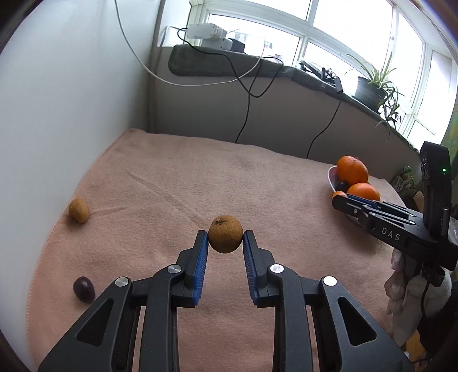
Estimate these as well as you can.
1. If you stood in front of the camera looking at it, would the dark fruit located at [342, 186] be on your right?
No.
2. Would an on-camera flash light the dark fruit located at [342, 186] more strongly than the small brown fruit located at [225, 231]?
No.
3. When passing the small brown fruit located at [225, 231] over to the dark fruit located at [342, 186], does the object travel leftward in the photo?
No.
